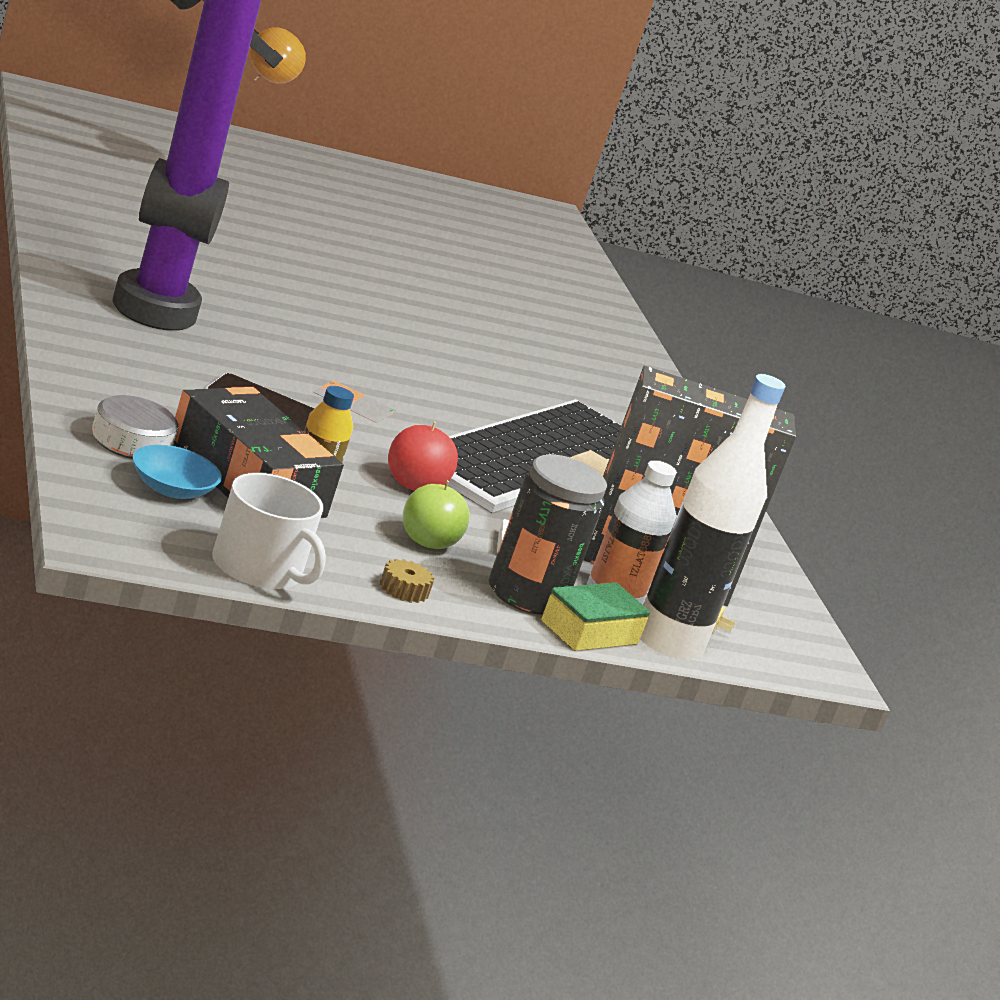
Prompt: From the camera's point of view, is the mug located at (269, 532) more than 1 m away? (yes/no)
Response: yes

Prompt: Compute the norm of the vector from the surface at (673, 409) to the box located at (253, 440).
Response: around 0.44 m

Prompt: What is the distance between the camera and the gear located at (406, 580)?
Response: around 2.39 m

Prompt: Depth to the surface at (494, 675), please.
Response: around 3.82 m

